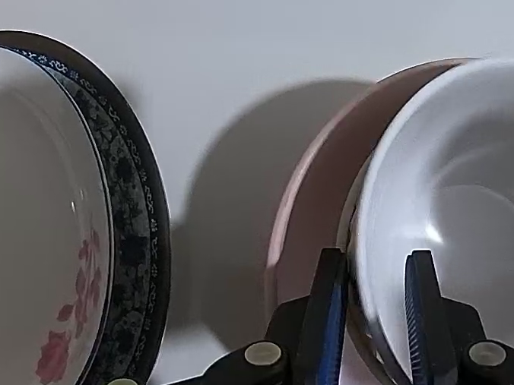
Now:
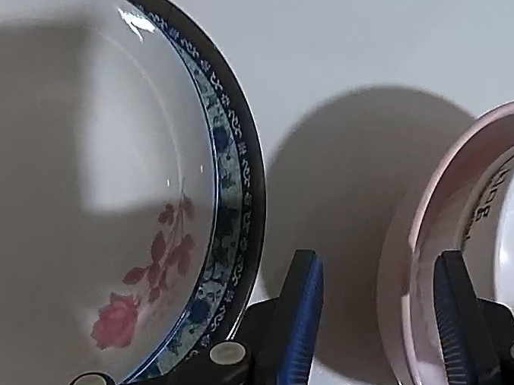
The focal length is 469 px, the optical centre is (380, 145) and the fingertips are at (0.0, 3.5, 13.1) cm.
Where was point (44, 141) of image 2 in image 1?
out of view
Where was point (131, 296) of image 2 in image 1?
[65, 332]
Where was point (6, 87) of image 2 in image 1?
out of view
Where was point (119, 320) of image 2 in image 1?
[56, 356]
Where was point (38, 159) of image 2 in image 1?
out of view
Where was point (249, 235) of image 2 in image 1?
[158, 260]
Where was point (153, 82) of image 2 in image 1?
[53, 129]
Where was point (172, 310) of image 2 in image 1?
[88, 343]
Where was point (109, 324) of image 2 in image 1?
[49, 361]
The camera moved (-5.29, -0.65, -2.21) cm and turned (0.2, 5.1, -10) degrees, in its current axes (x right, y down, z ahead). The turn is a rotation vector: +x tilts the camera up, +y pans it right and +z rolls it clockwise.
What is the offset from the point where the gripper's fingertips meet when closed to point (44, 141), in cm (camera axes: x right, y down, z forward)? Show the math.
In image 1: out of view, so can't triangulate
Depth ~ 16.3 cm
Right of the camera ~ -14.4 cm
Down from the camera ~ -0.2 cm
From the fingertips = (right, down, depth) - fingertips = (-14.4, -0.2, 16.3) - (0.0, 3.5, 13.1) = (-14.4, -3.7, 3.2) cm
Between the fingers? no
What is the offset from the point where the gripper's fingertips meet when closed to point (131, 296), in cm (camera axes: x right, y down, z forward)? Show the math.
In image 1: (65, 332)
Lens distortion: too large to triangulate
Depth ~ 15.2 cm
Right of the camera ~ -9.4 cm
Down from the camera ~ 5.7 cm
From the fingertips = (right, down, depth) - fingertips = (-9.4, 5.7, 15.2) - (0.0, 3.5, 13.1) = (-9.4, 2.2, 2.1) cm
Between the fingers? no
